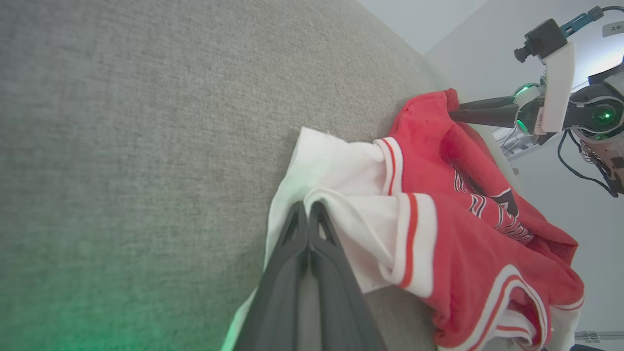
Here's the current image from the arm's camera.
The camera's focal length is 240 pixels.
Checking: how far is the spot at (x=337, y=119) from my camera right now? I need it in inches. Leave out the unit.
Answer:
5
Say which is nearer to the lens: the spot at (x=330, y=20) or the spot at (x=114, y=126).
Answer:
spot at (x=114, y=126)
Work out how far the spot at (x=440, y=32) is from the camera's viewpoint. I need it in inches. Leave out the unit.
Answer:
23
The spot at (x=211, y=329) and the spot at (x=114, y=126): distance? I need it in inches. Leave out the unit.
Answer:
3
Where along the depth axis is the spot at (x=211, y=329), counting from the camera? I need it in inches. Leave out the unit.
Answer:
3
